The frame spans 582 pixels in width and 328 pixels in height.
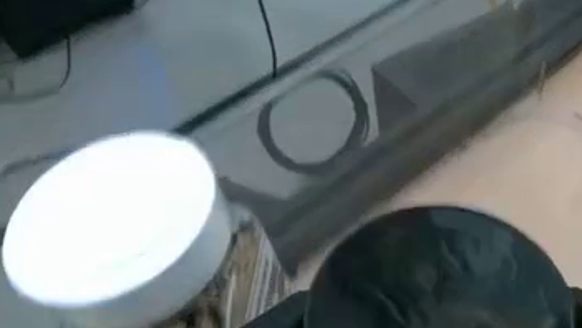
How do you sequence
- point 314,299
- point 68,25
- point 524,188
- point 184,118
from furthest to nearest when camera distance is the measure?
point 68,25
point 184,118
point 524,188
point 314,299

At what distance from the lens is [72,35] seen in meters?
1.89

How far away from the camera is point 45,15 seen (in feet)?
6.50

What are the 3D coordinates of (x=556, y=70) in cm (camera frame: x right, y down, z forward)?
(12.7, -4.6, 24.5)

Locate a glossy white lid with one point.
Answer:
[110,219]

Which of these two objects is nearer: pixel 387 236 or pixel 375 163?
pixel 387 236

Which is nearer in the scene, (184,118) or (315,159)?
(315,159)

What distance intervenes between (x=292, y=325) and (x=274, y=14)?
70.07 inches

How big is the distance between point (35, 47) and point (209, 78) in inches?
27.90

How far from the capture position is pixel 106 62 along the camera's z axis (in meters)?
1.77

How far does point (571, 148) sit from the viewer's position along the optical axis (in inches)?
8.51

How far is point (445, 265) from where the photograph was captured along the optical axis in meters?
0.08

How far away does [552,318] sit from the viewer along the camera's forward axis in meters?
0.07

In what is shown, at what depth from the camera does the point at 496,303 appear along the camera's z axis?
0.08 m

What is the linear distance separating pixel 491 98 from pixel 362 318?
18.8 cm

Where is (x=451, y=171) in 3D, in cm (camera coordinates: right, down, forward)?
(6.8, 0.3, 22.0)

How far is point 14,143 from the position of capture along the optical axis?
1602mm
